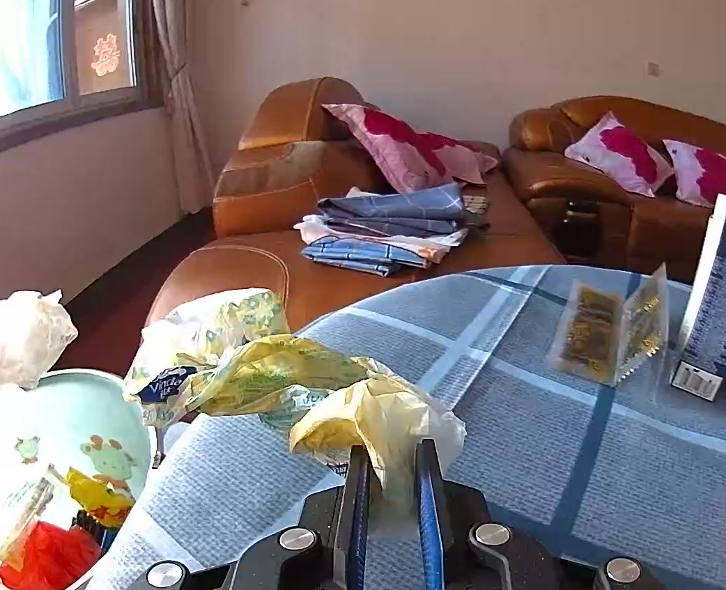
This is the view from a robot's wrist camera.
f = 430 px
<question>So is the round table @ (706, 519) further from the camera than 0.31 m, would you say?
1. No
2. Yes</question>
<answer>1</answer>
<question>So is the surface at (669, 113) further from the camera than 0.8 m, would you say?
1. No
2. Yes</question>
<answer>2</answer>
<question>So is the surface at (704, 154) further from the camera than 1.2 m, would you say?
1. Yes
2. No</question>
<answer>1</answer>
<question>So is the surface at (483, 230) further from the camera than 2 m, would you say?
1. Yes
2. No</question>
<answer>2</answer>
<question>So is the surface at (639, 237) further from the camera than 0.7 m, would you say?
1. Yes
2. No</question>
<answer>1</answer>
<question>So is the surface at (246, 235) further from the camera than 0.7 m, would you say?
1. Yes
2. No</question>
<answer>1</answer>
